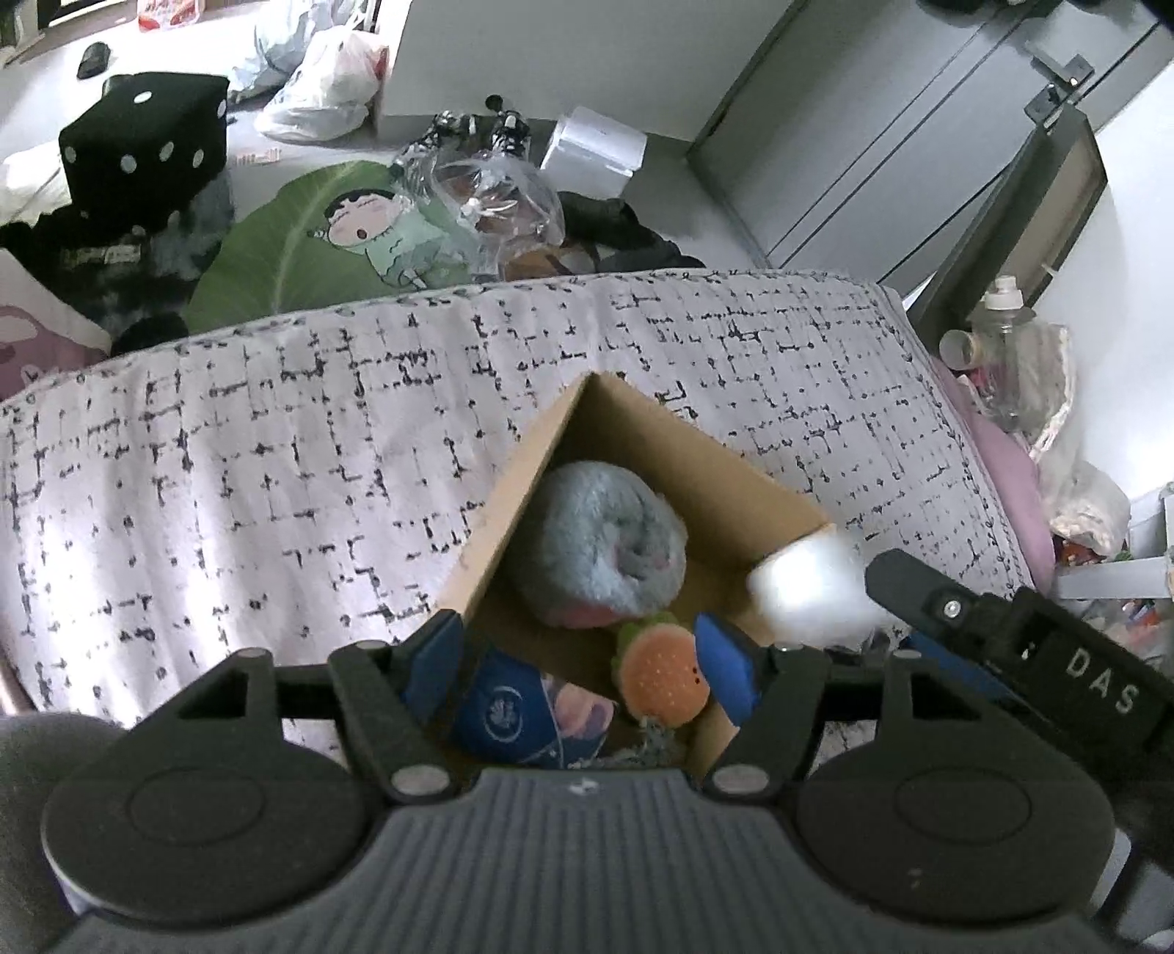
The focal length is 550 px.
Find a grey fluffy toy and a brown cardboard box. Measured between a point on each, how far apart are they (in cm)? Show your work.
Grey fluffy toy: pixel (596, 548), depth ≈ 22.2 cm
Brown cardboard box: pixel (735, 511), depth ≈ 28.2 cm
Offset across the image ≈ 7.6 cm
Depth offset = 28.2 - 22.2 = 6.0 cm
Straight-line distance = √(offset across the image² + depth offset²) = √(7.6² + 6.0²) = 9.7 cm
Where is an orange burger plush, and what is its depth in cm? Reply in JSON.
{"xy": [658, 677], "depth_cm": 25.7}
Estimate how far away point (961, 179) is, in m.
0.778
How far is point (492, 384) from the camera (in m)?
0.327
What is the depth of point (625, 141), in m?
1.075
